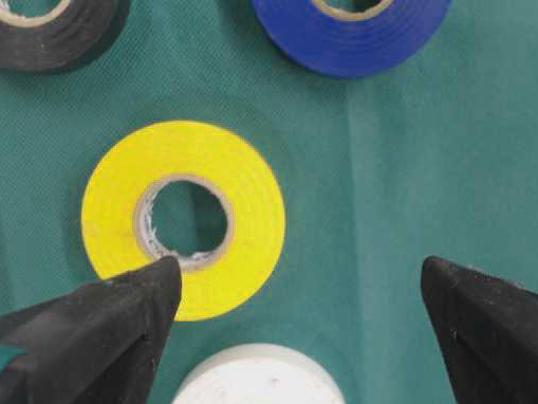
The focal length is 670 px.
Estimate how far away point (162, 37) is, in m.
0.260
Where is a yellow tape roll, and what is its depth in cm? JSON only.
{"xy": [203, 153], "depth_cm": 24.7}
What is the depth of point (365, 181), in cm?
27.1
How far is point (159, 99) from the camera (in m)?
0.263
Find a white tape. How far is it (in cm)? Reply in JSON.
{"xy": [257, 380], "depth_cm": 26.2}
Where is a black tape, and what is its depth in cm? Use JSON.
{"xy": [55, 44], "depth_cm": 24.0}
